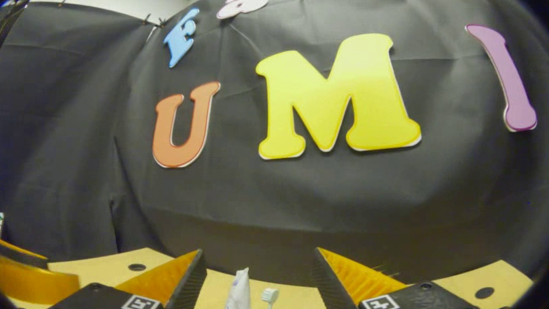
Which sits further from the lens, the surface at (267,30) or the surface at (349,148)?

The surface at (267,30)

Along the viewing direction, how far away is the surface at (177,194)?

56.3 centimetres

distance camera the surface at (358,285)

8.7 centimetres

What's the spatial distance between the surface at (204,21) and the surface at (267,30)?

39.7 centimetres

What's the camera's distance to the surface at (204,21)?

73.2 centimetres

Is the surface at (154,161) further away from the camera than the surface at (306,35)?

Yes

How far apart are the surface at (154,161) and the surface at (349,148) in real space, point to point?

63.0 centimetres

